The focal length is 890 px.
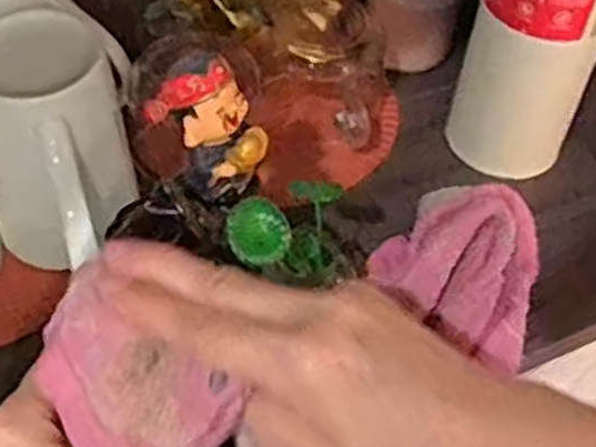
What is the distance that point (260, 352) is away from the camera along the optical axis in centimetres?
28.9

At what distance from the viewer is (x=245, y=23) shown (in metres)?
0.52

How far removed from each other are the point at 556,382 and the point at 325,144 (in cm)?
21.8

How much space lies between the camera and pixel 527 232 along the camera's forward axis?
0.46 m

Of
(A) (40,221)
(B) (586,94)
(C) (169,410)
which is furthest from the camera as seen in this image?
(B) (586,94)

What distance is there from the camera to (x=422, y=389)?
0.29m

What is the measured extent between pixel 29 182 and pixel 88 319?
127 millimetres

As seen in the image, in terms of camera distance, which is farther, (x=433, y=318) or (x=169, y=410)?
(x=433, y=318)

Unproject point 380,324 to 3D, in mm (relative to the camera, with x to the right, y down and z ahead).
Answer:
(27, 34, 304)

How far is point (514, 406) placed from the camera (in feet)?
0.99

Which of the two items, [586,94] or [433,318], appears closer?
[433,318]

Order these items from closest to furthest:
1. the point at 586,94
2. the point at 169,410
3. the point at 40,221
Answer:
the point at 169,410 < the point at 40,221 < the point at 586,94

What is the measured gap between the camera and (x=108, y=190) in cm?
43.0

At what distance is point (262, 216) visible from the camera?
37.0 centimetres

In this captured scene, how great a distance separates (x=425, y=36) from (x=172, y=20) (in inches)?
6.23

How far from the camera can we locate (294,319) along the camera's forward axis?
0.29 m

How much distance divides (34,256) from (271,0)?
0.19m

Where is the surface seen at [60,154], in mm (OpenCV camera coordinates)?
(-107, -31, 391)

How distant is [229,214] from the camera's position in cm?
37.0

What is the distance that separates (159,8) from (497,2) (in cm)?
20.5

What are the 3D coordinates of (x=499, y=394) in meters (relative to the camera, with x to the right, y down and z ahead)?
(0.067, 0.057, 0.303)

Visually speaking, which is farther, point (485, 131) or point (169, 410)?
point (485, 131)

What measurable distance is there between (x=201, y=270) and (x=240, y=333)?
34 mm
